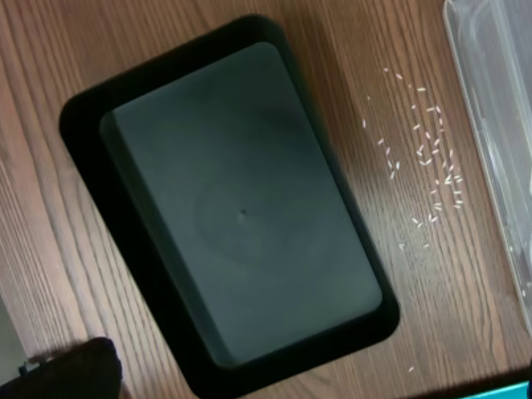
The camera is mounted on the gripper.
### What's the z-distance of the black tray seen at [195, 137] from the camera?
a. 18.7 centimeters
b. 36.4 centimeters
b

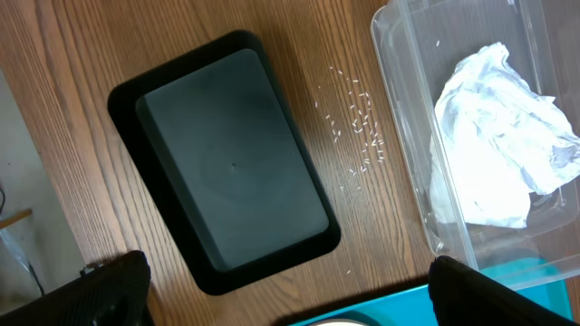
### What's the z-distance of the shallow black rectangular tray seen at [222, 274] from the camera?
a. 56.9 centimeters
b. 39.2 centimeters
b

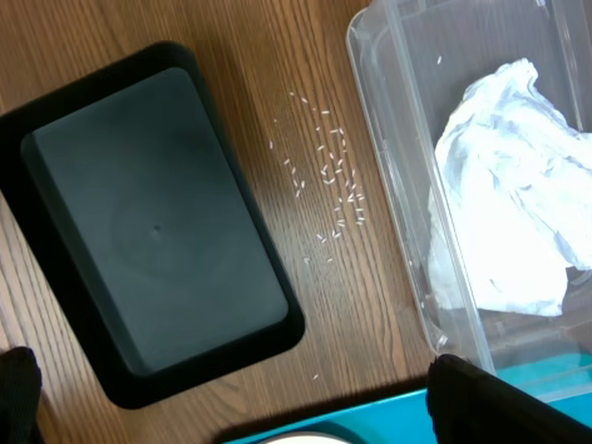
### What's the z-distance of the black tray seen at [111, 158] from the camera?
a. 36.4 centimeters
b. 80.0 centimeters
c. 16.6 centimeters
a

